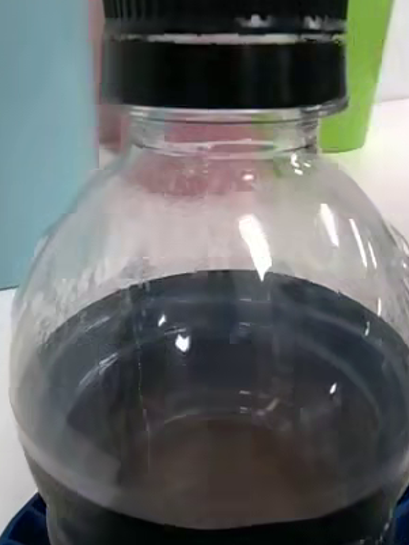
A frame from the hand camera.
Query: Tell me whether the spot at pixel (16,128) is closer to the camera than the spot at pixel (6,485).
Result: No
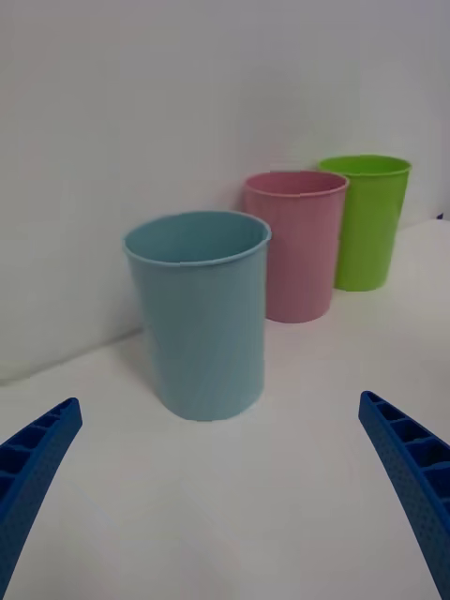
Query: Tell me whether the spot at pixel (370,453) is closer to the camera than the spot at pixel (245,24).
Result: Yes
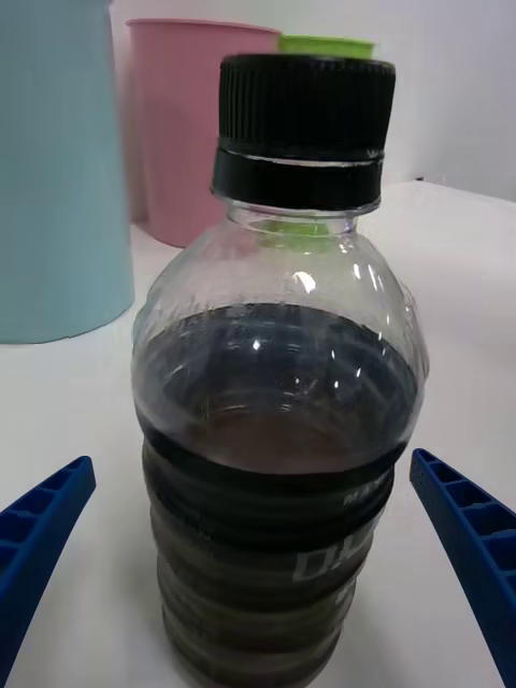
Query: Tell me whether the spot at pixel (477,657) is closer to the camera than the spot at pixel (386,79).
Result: No
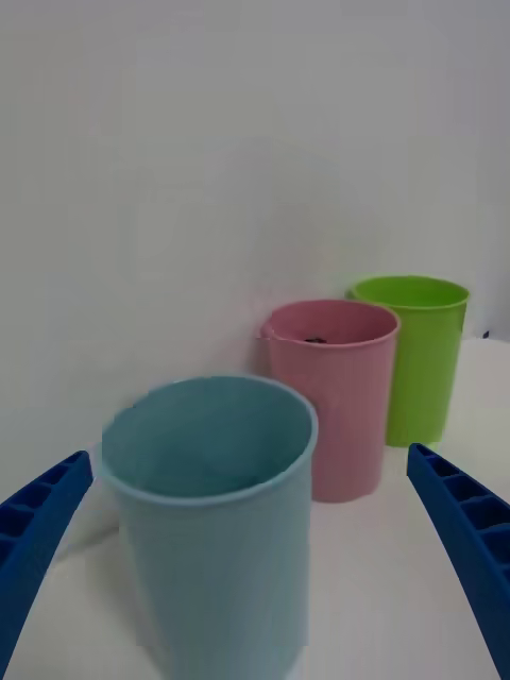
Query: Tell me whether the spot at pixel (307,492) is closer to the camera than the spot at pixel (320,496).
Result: Yes
